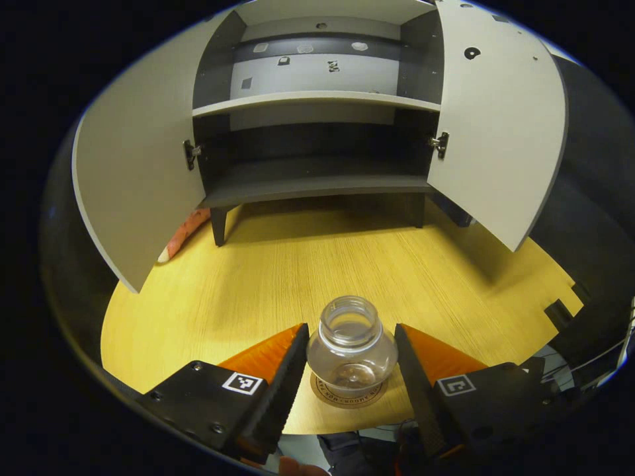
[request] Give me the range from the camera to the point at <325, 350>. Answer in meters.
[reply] About 0.102 m
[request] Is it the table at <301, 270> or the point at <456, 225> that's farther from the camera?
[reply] The point at <456, 225>
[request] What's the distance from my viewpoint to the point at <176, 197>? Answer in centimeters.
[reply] About 25.4 cm
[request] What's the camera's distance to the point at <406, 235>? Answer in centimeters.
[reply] About 40.2 cm
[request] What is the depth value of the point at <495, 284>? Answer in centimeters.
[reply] About 26.7 cm
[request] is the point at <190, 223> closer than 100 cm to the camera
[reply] Yes
